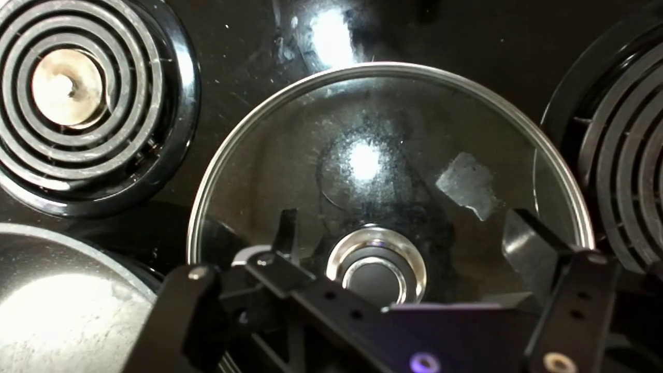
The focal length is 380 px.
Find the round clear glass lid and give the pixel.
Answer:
(393, 181)

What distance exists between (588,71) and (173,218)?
0.298 metres

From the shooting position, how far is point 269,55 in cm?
26.6

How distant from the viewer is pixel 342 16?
259mm

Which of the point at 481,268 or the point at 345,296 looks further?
the point at 481,268

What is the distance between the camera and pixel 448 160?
0.810 feet

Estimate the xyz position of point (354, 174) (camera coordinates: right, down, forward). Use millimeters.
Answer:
(14, -9, 257)

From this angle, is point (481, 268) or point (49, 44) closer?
point (481, 268)

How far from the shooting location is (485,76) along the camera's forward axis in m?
0.251

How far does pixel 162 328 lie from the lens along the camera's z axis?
8.6cm

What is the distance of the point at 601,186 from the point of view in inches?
9.22

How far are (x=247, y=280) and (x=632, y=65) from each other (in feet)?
0.861

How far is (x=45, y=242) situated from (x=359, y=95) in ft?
0.685

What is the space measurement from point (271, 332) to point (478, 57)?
0.723ft

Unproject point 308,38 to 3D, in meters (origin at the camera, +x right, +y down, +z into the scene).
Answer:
(-0.017, -0.103, 0.262)

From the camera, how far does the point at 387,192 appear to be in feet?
0.833

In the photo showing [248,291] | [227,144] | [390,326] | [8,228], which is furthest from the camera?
[227,144]

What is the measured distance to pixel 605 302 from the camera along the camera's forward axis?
8.9 cm
